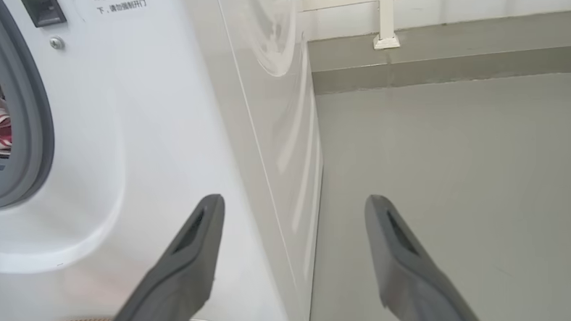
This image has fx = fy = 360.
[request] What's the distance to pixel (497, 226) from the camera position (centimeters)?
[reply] 58.6
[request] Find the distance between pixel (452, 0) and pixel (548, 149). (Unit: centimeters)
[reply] 57.1
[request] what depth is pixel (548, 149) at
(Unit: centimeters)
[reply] 70.0
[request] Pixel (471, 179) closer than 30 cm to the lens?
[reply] no
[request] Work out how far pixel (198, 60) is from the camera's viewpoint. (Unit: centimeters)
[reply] 20.3
